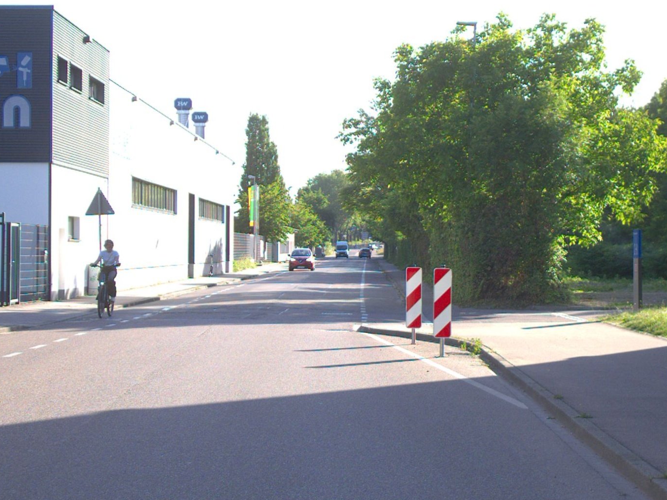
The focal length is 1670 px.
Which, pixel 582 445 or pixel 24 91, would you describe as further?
pixel 24 91

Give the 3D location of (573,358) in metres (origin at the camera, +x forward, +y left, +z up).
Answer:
(22.89, -3.28, -1.47)

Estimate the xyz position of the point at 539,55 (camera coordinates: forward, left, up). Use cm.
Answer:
(4903, -601, 565)

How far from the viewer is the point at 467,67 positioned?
4934 centimetres

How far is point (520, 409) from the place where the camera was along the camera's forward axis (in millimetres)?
16778

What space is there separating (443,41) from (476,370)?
29.3m

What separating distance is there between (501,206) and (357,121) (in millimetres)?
5421

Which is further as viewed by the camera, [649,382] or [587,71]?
[587,71]

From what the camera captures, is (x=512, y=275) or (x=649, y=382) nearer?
(x=649, y=382)

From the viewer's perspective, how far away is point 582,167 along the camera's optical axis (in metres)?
46.7

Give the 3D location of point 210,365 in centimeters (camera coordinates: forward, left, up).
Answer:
(2173, 160, -149)

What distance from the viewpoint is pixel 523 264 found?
46462mm

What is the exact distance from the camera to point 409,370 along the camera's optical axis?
21.8 m

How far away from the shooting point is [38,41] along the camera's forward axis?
46.6 m

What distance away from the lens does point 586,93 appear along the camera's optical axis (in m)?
50.3

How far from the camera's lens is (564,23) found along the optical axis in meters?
50.6

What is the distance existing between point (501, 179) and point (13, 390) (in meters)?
30.0

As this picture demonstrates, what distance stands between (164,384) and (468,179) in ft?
101

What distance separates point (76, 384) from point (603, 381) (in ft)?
19.6

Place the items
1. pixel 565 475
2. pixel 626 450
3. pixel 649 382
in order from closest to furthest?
pixel 565 475 < pixel 626 450 < pixel 649 382

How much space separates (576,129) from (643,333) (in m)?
19.0

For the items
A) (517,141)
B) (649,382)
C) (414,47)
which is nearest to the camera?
(649,382)

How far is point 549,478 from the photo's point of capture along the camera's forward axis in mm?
11602
